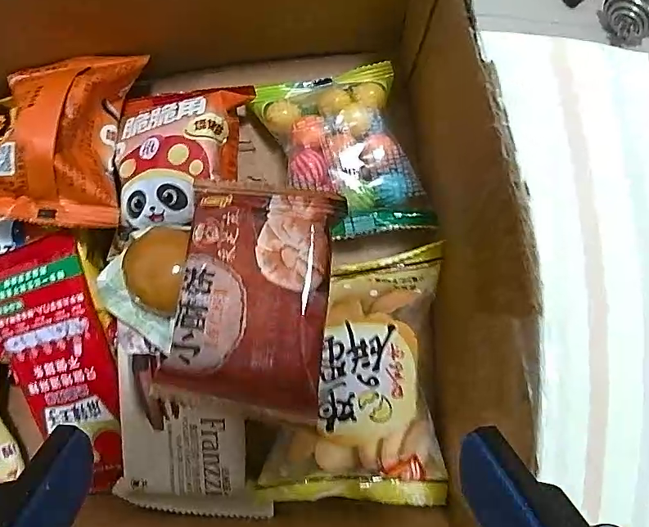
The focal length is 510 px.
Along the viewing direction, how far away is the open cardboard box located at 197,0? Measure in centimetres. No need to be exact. roughly 21 centimetres
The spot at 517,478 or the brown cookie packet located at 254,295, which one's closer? the spot at 517,478
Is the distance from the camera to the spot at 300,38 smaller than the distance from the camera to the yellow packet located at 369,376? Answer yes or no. no
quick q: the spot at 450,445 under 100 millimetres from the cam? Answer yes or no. no
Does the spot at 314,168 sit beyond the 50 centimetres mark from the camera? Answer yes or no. no
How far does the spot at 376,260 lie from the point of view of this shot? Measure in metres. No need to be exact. roughly 0.22 metres
